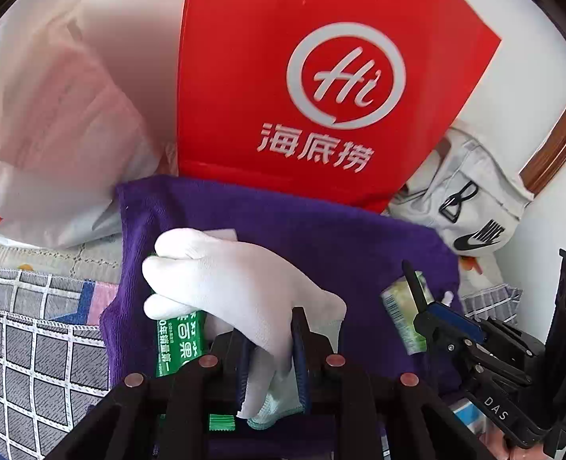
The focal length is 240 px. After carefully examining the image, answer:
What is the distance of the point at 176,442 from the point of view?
0.037 meters

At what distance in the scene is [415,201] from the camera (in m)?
0.282

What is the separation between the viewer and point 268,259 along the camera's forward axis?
0.401 feet

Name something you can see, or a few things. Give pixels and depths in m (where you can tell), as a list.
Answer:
- white plastic bag (48,128)
- green packet (181,344): 0.123 m
- purple towel (314,239): 0.237 m
- white glove (234,279): 0.106 m
- red bag (314,96): 0.150 m
- checked cloth (16,342)

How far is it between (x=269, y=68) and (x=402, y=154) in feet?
0.448

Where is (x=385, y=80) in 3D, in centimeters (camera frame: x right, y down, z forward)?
(7.3, -10.6, 13.7)

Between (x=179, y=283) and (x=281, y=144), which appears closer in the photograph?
(x=179, y=283)

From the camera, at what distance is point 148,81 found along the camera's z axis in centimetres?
18.8

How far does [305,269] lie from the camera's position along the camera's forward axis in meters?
0.219

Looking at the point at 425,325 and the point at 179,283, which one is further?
the point at 425,325

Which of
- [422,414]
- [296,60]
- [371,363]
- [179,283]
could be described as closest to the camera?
[422,414]

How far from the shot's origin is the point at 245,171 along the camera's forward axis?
0.206 metres

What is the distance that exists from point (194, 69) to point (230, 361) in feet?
0.544

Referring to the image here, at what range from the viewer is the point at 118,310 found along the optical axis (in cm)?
12.3

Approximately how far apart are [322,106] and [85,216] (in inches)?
7.60

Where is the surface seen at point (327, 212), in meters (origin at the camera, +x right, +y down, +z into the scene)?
(0.043, -0.017, 0.234)

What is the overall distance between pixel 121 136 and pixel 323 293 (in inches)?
7.05

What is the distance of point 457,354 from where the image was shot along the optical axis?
120 mm
